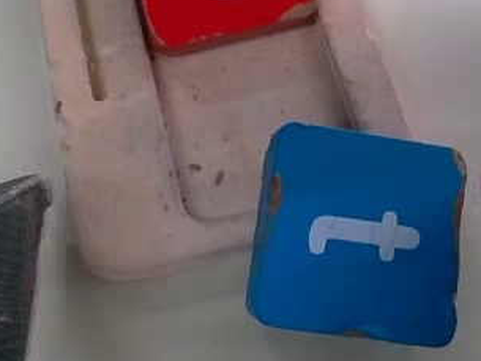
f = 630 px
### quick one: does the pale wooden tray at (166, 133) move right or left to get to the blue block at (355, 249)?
right

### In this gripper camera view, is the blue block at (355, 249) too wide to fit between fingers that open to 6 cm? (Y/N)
N.

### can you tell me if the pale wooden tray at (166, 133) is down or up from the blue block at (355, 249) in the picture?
up

